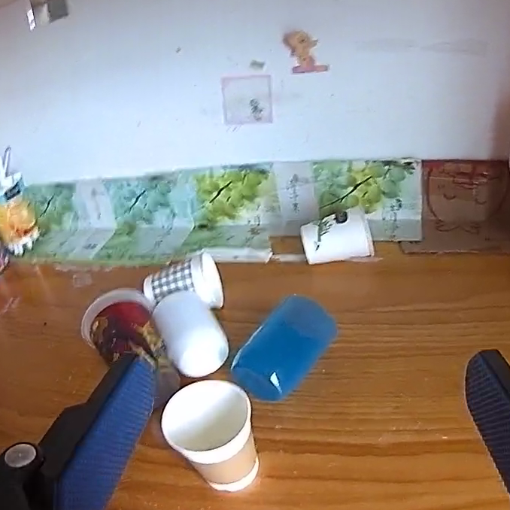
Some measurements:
[request] Which way should the red patterned cup near <121, 330> slide to reach the farther side edge of the photo, right or left?
[reply] right
[request] With x increasing toward the image's left edge, which of the checked cup near <185, 280> or the white leaf-print cup near <337, 238> has the smaller x?
[reply] the white leaf-print cup
[request] Measuring each object's horizontal distance from the right edge of the image, which is farther, the checked cup near <185, 280> or the white leaf-print cup near <337, 238>?
[reply] the checked cup
[request] If a line-scan sensor read this frame column by column starting from the right edge, which would it capture first, the blue cup near <284, 347> or the red patterned cup near <121, 330>?
[reply] the blue cup
